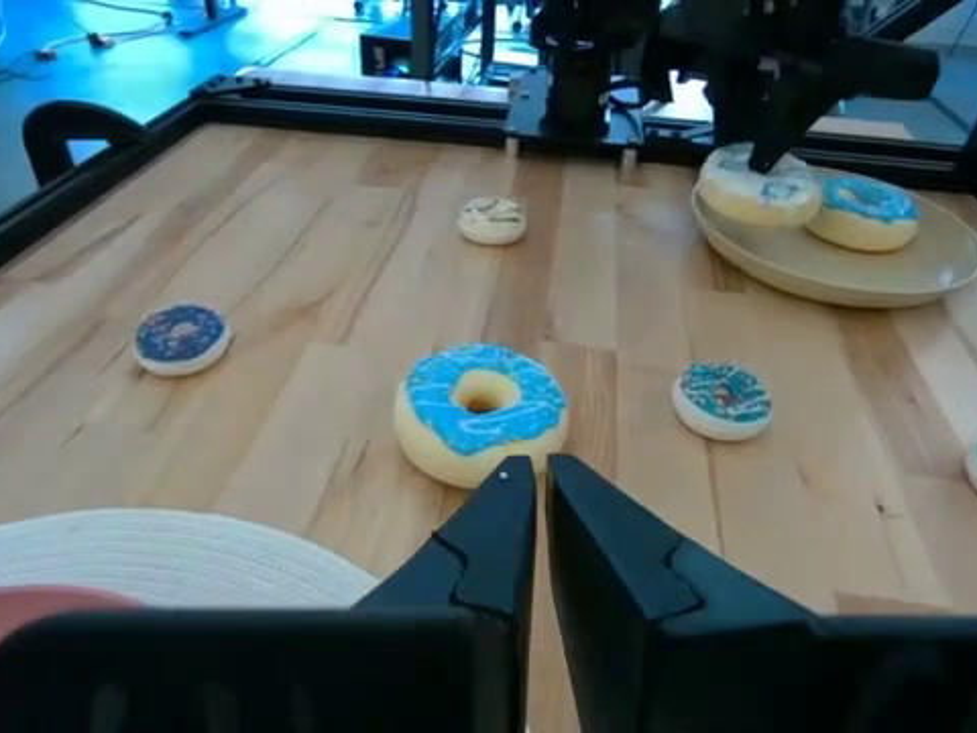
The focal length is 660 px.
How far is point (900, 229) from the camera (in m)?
0.47
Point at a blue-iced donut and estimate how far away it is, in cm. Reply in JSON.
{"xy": [868, 220], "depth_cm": 46.3}
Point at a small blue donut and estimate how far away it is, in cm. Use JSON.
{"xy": [473, 430], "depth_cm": 29.1}
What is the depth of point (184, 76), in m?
3.28
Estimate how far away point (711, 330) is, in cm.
40.8
